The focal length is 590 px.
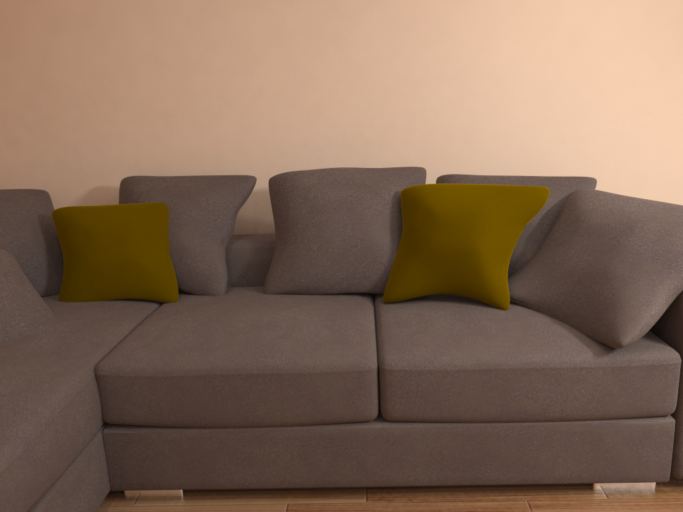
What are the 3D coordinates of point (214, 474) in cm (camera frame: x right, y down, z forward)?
(-46, 79, 214)

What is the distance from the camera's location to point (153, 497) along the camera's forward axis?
2209 millimetres

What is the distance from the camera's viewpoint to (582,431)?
2.05 meters

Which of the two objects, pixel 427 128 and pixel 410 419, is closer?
pixel 410 419

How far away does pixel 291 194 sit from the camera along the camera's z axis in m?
2.79

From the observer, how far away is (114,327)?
241cm

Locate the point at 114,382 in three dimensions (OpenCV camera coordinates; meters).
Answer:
(-0.79, 0.44, 2.07)

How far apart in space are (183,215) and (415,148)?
1302mm

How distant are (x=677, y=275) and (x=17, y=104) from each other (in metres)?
3.33

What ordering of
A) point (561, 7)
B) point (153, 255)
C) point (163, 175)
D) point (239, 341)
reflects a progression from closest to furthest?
1. point (239, 341)
2. point (153, 255)
3. point (561, 7)
4. point (163, 175)

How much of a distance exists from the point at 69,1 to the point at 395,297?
2.35 metres

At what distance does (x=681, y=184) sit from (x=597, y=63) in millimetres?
829

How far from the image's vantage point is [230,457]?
2123 millimetres

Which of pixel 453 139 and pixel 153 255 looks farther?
pixel 453 139

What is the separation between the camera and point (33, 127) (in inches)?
130

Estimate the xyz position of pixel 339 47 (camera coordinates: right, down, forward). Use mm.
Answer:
(-12, -1116, 3157)

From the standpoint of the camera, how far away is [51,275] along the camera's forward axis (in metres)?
2.88

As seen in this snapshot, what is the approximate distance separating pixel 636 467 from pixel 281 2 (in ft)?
8.82

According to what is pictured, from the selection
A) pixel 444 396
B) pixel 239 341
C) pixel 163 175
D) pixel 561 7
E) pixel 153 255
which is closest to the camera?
pixel 444 396

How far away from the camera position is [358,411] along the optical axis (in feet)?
6.76

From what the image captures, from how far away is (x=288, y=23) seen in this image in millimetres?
3138

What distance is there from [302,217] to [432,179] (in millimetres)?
924

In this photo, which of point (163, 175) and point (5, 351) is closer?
point (5, 351)
